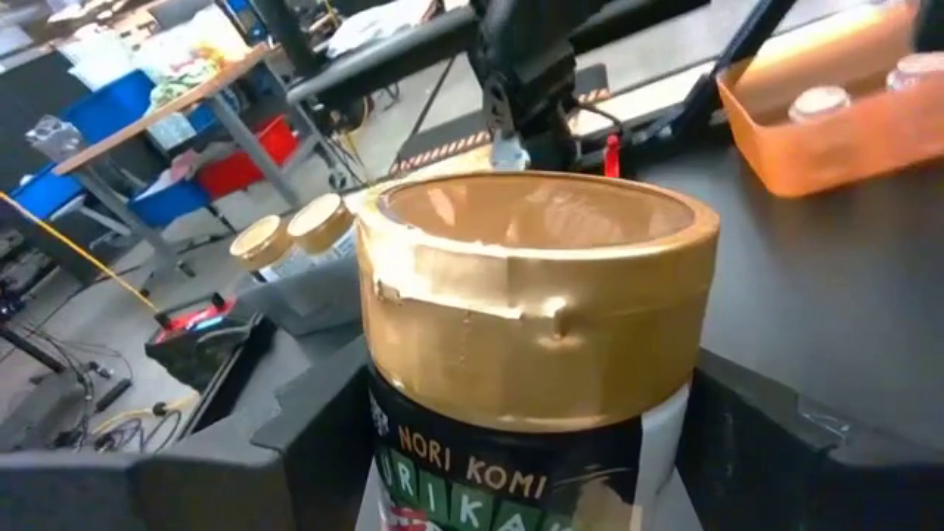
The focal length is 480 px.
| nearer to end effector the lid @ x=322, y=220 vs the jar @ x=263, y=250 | The lid. |
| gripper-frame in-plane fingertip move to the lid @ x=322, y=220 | Left by 15.0 cm; down by 5.0 cm. |
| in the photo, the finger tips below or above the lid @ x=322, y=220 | Below. |
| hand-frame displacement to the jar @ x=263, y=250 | Left by 21.9 cm; down by 8.5 cm; forward by 34.6 cm. |
